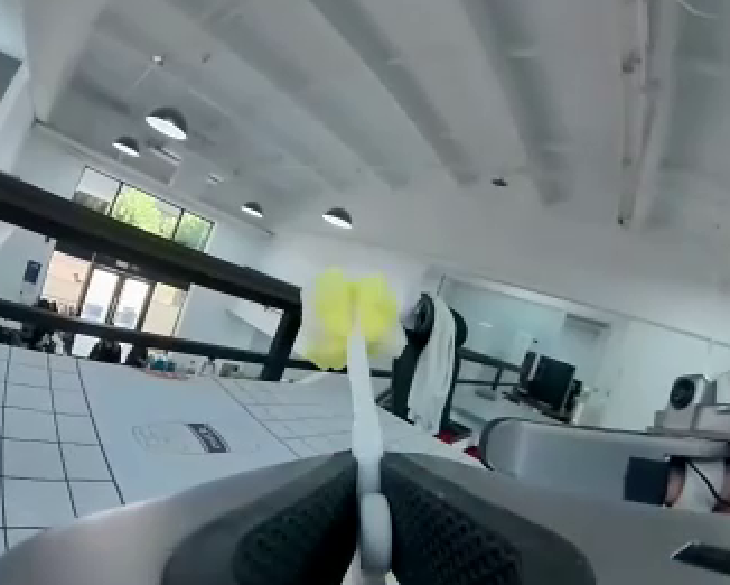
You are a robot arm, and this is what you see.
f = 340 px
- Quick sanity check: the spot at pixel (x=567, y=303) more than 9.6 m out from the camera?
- nope
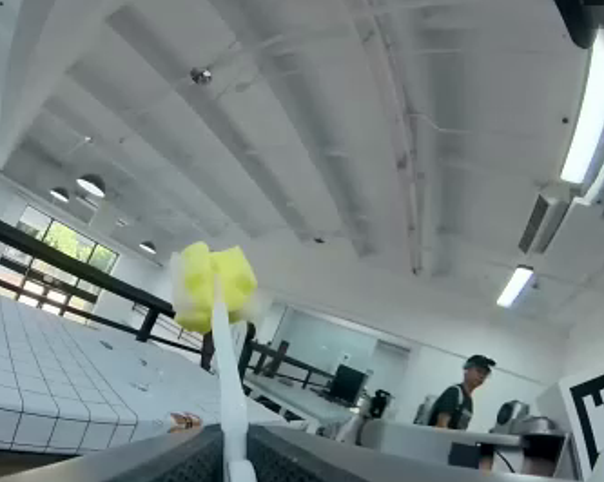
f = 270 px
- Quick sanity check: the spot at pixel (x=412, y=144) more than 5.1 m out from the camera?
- nope
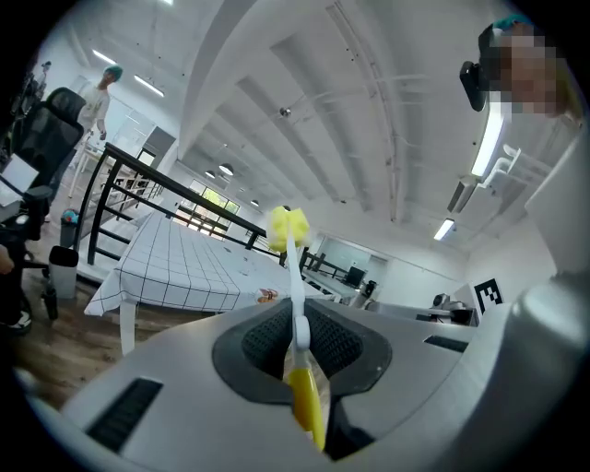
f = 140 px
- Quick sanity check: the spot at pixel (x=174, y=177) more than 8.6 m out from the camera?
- nope
